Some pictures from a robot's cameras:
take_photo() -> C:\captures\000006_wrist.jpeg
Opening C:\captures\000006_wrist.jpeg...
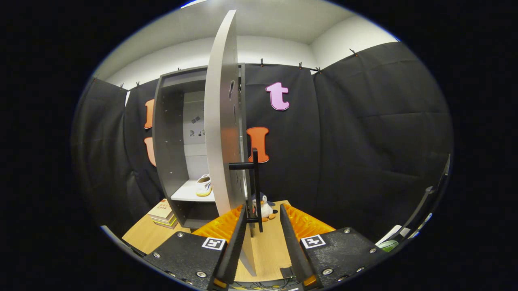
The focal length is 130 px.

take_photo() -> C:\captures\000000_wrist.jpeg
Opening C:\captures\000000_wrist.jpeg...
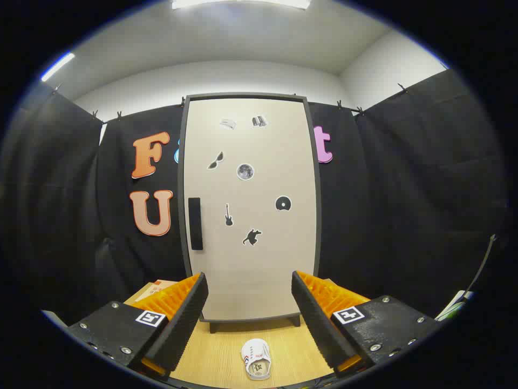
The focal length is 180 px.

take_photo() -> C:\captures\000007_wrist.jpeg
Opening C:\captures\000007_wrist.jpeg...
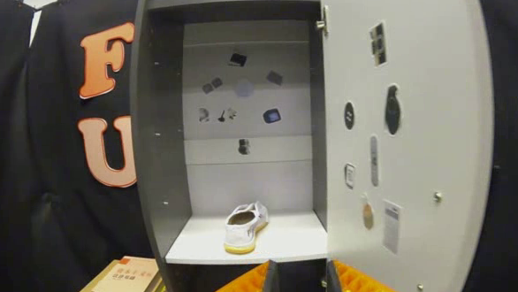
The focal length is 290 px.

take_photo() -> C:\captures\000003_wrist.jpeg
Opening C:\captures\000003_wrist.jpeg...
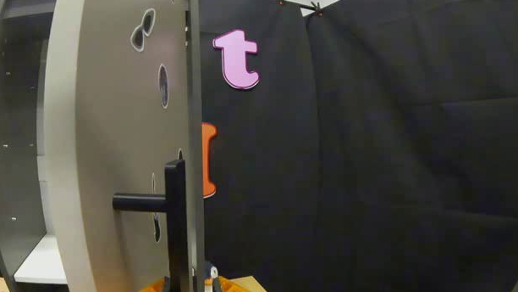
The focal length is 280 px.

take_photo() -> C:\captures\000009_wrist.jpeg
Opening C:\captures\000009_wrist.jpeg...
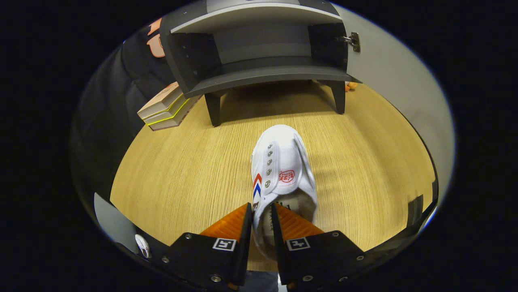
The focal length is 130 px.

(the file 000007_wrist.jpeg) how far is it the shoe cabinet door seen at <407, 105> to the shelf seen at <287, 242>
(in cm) The distance of the shoe cabinet door seen at <407, 105> from the shelf seen at <287, 242> is about 45.3 cm.
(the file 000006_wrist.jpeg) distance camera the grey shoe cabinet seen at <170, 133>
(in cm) Along the camera's viewing axis, the grey shoe cabinet seen at <170, 133> is 53.5 cm out.
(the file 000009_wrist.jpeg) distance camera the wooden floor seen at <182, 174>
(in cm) From the lens, the wooden floor seen at <182, 174> is about 23.8 cm away.
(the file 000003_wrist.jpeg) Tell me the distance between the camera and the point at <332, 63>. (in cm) Along the camera's viewing axis, the point at <332, 63> is 114.9 cm out.
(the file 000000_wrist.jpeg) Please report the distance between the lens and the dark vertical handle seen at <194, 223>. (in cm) From where the picture was taken, the dark vertical handle seen at <194, 223> is about 42.9 cm away.
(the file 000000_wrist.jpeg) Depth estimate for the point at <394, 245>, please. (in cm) The point at <394, 245> appears at a camera distance of 80.5 cm.
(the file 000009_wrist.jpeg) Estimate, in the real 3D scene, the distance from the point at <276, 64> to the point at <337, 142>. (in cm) The vector from the point at <276, 64> to the point at <337, 142> has a length of 24.9 cm.
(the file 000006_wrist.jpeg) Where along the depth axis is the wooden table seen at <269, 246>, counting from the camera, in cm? The wooden table seen at <269, 246> has a depth from the camera of 48.5 cm.
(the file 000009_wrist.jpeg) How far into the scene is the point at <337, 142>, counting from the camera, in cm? The image puts the point at <337, 142> at a depth of 23.4 cm.
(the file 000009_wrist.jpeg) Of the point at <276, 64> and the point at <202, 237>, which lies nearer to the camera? Of the point at <276, 64> and the point at <202, 237>, nearest the camera position is the point at <202, 237>.
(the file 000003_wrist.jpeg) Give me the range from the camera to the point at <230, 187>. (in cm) Along the camera's viewing axis, the point at <230, 187> is 104.4 cm out.
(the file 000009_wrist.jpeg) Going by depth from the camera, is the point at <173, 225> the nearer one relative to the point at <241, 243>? No
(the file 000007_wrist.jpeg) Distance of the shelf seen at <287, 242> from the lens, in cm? The image puts the shelf seen at <287, 242> at a depth of 58.6 cm.
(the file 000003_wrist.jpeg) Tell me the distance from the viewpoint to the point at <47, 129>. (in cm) By my estimate, the point at <47, 129> is 8.6 cm from the camera.
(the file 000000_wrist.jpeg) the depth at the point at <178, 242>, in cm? The image puts the point at <178, 242> at a depth of 97.8 cm.
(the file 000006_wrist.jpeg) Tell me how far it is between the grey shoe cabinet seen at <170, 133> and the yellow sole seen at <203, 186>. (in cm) Going straight from the grey shoe cabinet seen at <170, 133> to the yellow sole seen at <203, 186> covers 33.7 cm.
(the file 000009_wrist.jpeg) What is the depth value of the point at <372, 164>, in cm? Measured from the camera, the point at <372, 164> is 18.7 cm away.
